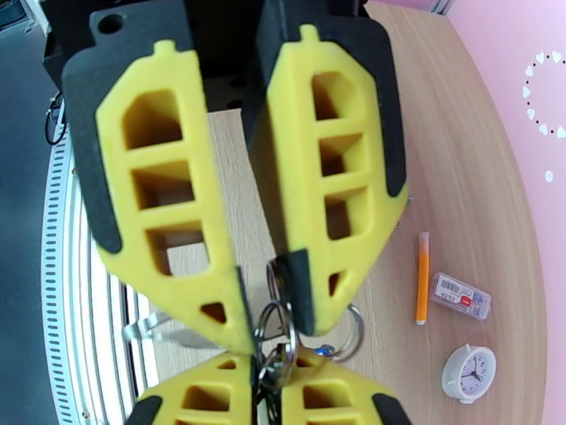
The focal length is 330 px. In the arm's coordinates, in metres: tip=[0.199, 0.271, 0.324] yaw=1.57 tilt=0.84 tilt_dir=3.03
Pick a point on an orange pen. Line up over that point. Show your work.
Orange pen: at (423, 256)
Going straight down, the gripper lands at: (233, 325)
Offset right in the image ≈ 0.266 m
Offset up in the image ≈ 0.081 m
Image right, in the arm's axes = (cos(yaw), sin(yaw)) = (cos(1.57), sin(1.57)) = (0.001, 1.000)
Image up, in the arm's axes = (-sin(yaw), cos(yaw)) = (-1.000, 0.001)
Move = offset right × image right + offset up × image up = 0.266 × (0.001, 1.000) + 0.081 × (-1.000, 0.001) = (-0.081, 0.266) m
New position = tip + move = (0.199, 0.271) + (-0.081, 0.266) = (0.118, 0.537) m
Distance to move = √((-0.081)² + 0.266²) = 0.278 m
Lined up before moving (within 0.02 m)? 0.278 ≥ 0.02, so no
